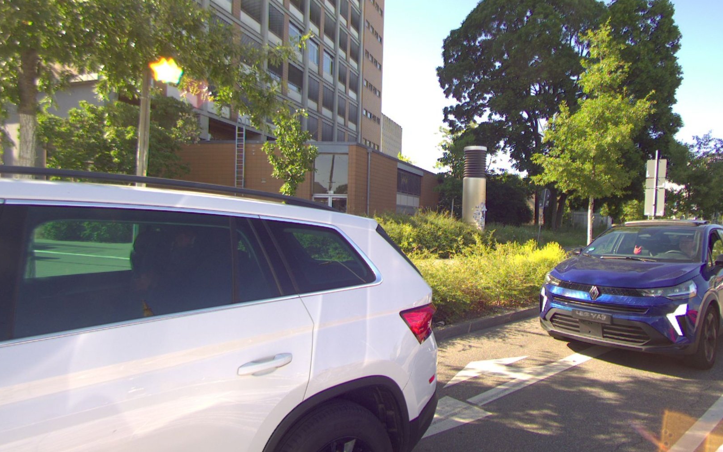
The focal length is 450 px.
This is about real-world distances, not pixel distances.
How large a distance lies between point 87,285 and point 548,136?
10.9m

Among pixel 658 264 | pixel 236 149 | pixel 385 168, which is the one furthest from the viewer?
pixel 385 168

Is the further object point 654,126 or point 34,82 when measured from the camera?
point 654,126

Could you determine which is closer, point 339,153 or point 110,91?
point 110,91

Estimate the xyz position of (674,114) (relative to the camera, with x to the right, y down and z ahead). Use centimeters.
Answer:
(2023, -694, 2806)

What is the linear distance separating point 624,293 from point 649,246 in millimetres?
2499

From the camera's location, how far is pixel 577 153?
11483mm

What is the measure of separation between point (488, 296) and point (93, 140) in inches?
789

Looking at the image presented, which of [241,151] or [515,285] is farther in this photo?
[241,151]

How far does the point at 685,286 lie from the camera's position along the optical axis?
180 inches

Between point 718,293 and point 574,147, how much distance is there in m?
7.30

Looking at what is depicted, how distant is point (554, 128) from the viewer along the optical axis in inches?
440

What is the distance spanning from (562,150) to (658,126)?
2306 cm

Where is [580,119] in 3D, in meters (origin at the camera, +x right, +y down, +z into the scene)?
(5.51, -2.56, 11.01)

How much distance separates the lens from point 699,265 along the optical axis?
476 cm

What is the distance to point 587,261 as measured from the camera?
5.37m

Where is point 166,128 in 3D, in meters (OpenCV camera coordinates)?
(-9.14, -4.41, 21.25)

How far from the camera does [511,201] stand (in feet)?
135

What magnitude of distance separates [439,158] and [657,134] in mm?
20383

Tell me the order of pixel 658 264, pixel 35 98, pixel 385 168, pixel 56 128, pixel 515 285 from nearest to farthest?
pixel 35 98 → pixel 658 264 → pixel 515 285 → pixel 56 128 → pixel 385 168

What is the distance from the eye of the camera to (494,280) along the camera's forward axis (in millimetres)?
7732

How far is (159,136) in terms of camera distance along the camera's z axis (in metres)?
20.9

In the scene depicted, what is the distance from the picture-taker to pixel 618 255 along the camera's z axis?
5531mm
